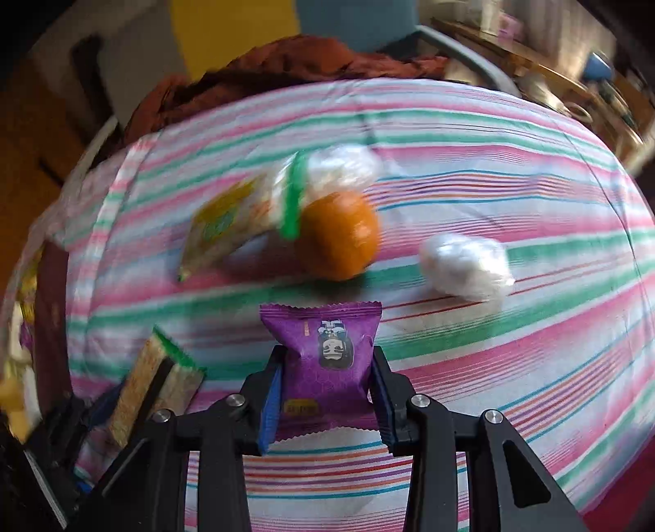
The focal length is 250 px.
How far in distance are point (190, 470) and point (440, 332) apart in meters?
0.18

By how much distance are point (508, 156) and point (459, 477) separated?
27.8cm

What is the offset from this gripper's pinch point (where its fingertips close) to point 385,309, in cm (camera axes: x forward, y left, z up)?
(1.7, -3.4, 2.3)

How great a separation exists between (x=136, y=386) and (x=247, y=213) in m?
0.14

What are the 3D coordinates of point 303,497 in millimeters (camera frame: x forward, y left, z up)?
(108, 13, -122)

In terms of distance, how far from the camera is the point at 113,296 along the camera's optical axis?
0.576 feet

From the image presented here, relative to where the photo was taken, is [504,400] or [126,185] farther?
[126,185]

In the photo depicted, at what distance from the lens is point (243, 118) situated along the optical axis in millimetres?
243

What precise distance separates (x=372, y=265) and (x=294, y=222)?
0.190 ft

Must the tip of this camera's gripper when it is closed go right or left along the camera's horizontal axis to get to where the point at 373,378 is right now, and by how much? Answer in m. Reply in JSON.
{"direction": "right", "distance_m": 0.018}

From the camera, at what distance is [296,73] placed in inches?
11.67

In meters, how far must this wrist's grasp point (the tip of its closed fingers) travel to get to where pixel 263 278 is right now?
0.07

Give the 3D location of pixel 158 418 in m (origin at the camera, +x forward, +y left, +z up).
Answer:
(0.062, 0.056, -0.044)

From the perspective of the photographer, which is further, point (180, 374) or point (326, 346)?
point (180, 374)

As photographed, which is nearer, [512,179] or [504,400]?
[504,400]

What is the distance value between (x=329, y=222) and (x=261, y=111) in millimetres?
224

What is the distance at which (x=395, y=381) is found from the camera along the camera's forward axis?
9.0 centimetres

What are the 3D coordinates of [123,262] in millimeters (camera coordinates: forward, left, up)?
(188, 198, 25)

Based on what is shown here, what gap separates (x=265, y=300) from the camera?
158 mm

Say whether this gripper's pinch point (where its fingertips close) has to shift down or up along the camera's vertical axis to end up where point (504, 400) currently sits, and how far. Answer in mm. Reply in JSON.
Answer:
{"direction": "down", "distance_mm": 32}

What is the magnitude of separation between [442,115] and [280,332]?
0.907 ft

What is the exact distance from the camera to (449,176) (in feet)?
0.58

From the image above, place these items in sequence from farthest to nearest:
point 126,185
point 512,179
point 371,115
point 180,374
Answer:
point 126,185 > point 371,115 > point 512,179 > point 180,374

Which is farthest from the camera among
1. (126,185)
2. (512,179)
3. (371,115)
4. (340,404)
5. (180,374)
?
(126,185)

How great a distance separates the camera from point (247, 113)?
24.7 cm

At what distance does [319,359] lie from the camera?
0.10 meters

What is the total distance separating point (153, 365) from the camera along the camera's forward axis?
0.14 meters
